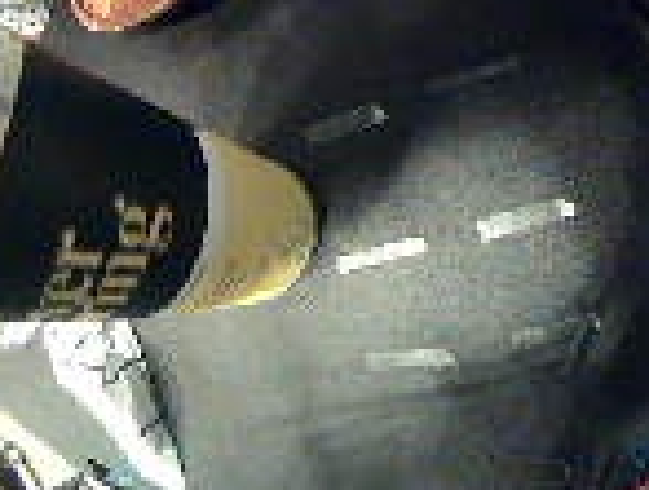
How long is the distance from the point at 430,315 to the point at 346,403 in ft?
0.25

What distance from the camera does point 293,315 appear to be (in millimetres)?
206

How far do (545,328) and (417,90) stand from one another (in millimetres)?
142

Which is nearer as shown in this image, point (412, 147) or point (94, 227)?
point (94, 227)

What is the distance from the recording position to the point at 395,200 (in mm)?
173

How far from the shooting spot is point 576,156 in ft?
0.46

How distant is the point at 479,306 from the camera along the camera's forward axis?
169 millimetres

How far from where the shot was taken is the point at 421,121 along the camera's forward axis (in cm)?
16.0

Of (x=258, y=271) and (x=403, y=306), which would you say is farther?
(x=403, y=306)

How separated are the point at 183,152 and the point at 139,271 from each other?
0.04 meters

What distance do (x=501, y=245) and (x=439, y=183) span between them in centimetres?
4.4

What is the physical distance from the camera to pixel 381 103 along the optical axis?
16.4 centimetres

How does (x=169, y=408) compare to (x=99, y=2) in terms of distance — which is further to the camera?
(x=169, y=408)

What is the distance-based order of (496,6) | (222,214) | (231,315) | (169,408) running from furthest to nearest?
(169,408), (231,315), (496,6), (222,214)

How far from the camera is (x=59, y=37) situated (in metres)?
0.26

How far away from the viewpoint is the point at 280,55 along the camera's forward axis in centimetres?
17.7

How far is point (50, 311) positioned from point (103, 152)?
43 millimetres

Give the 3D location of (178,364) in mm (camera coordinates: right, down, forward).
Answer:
(-109, 99, 250)

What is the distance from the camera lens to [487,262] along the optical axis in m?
0.16

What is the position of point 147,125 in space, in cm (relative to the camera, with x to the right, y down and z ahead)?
(-4.9, -3.0, 7.9)

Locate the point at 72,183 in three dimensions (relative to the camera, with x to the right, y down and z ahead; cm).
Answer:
(-5.2, -0.9, 5.7)

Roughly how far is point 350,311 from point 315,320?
0.88 inches

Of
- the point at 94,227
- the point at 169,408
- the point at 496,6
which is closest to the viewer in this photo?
the point at 94,227
